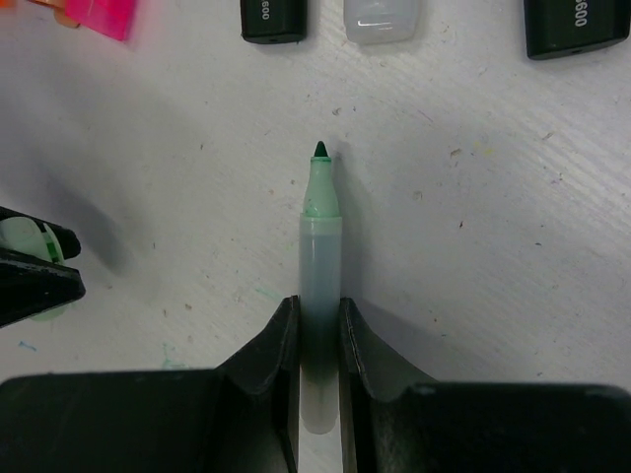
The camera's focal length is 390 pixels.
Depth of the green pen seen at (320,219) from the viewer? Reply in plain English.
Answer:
The green pen seen at (320,219) has a depth from the camera of 5.0 in.
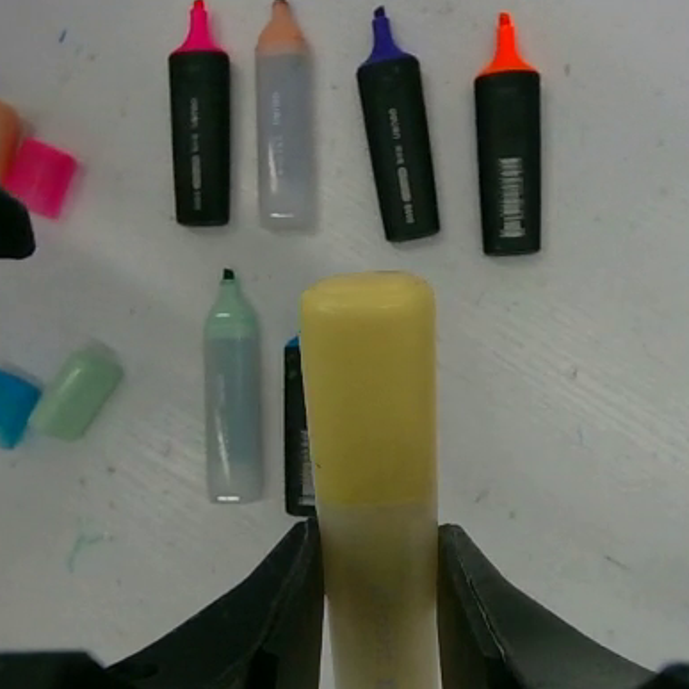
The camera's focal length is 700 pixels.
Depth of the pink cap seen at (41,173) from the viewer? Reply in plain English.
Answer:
The pink cap seen at (41,173) has a depth from the camera of 12.3 in.
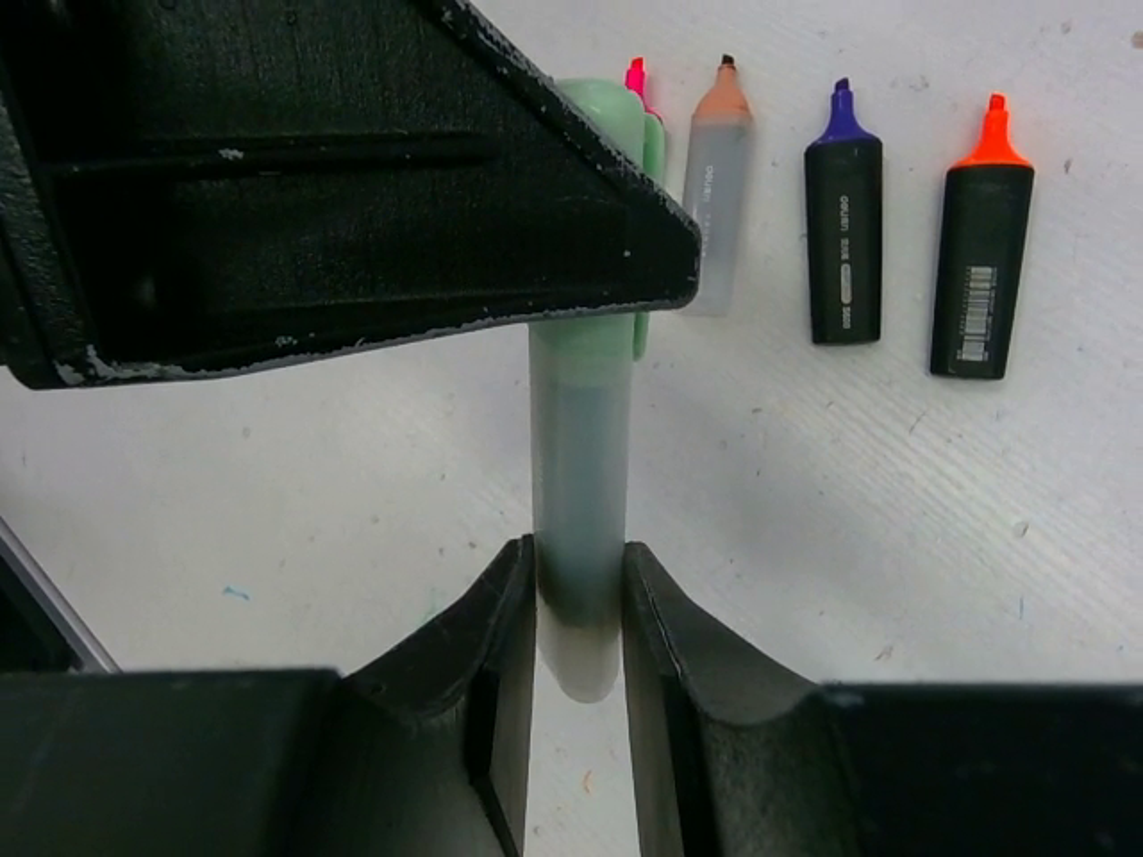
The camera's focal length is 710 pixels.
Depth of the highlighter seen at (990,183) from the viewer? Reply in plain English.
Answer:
The highlighter seen at (990,183) has a depth from the camera of 9.4 in.
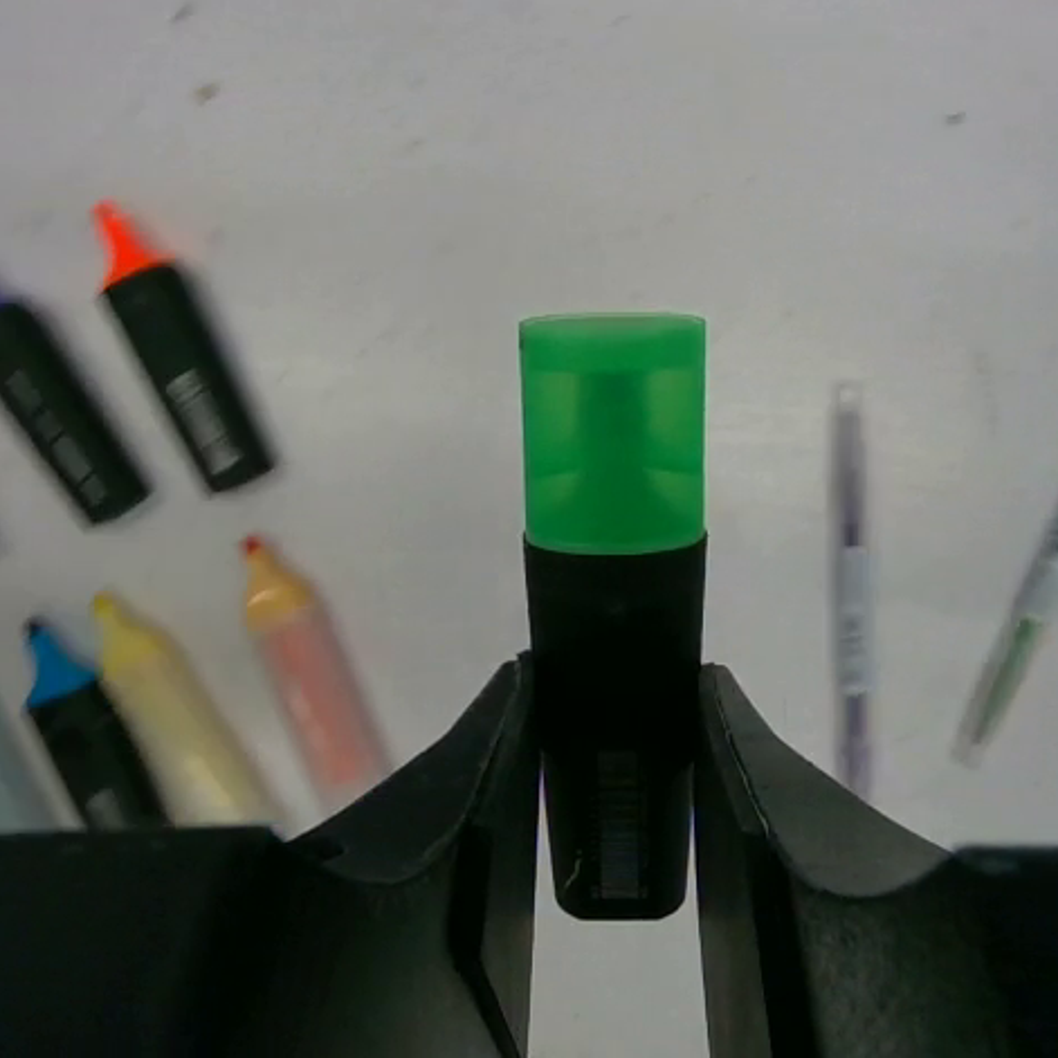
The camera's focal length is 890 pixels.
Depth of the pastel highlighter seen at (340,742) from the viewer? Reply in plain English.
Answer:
The pastel highlighter seen at (340,742) has a depth from the camera of 11.4 in.
